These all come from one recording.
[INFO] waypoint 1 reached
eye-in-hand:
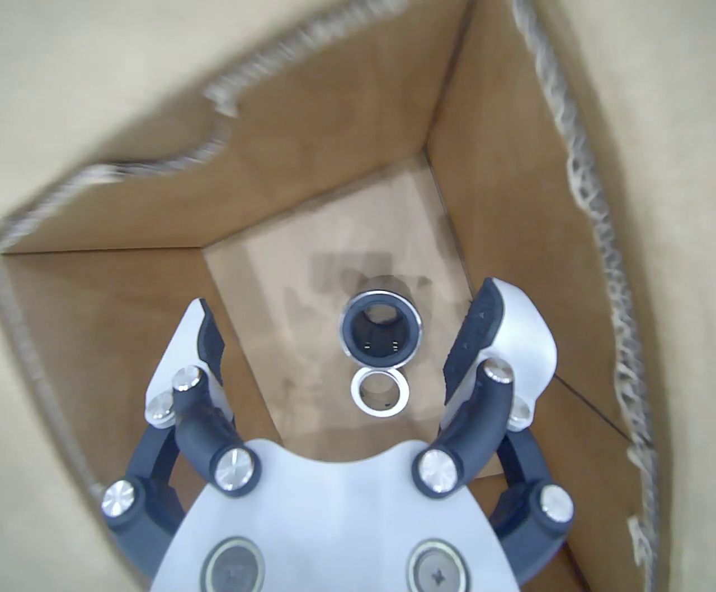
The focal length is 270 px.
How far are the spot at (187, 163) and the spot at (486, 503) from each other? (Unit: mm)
324mm.
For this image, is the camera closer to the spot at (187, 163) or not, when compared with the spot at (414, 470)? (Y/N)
N.
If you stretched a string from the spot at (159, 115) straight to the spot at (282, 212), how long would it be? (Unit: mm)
156mm.
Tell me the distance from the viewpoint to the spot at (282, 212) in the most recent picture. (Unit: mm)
236mm.
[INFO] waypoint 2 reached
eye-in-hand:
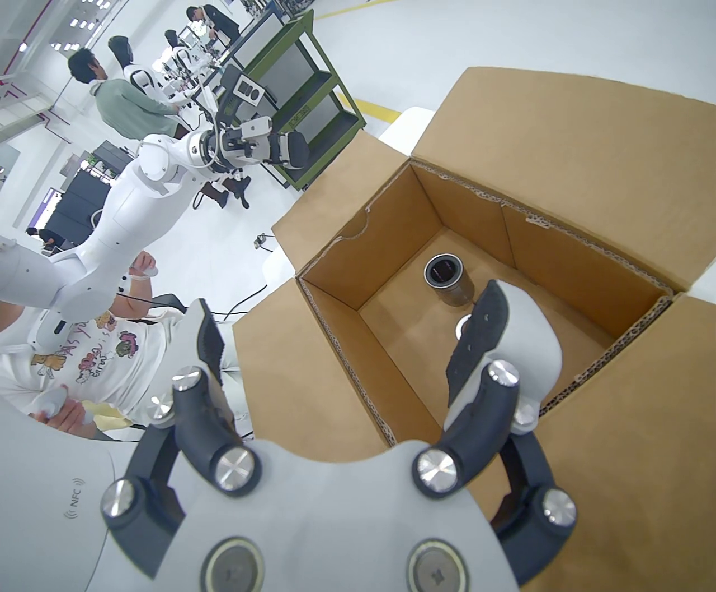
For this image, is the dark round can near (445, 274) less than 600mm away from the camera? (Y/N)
Y.
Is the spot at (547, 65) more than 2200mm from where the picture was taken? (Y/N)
N.
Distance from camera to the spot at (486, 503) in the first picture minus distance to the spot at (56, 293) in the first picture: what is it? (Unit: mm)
80mm.
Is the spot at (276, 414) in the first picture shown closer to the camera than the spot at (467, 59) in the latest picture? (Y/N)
Y.
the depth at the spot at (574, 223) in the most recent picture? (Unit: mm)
201mm.
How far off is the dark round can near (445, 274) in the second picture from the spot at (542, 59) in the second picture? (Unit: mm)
1589mm.
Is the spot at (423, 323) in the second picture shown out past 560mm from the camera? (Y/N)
N.
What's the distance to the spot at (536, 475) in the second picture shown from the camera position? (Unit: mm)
66mm.
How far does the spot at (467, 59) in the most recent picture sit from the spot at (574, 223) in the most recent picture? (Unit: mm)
1924mm.
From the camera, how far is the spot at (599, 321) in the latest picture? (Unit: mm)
276mm.
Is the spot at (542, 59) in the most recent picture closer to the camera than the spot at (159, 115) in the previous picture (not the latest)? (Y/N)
N.
